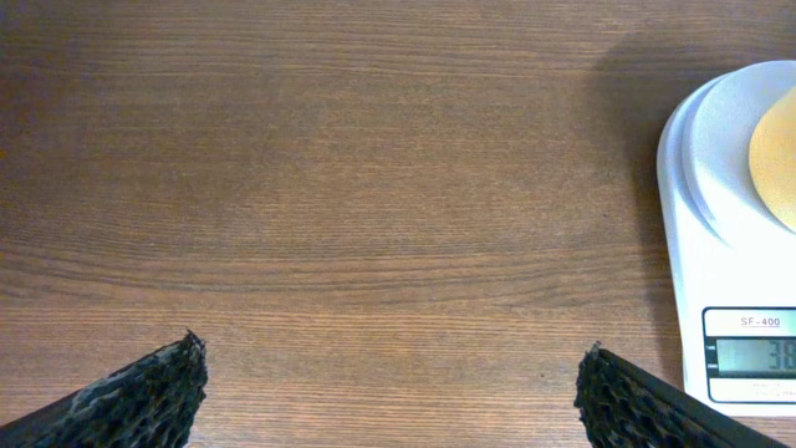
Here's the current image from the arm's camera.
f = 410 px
left or right of the gripper, the scale at pixel <734, 286>? Use a full sentence.
Answer: In this image, the scale at pixel <734, 286> sits on the gripper's right.
How far forward of the tool tip is the scale at pixel <734, 286>, along the tool axis? Use a full sentence.
Answer: The forward offset of the scale at pixel <734, 286> from the gripper's fingertips along the gripper's axis is 13.0cm.
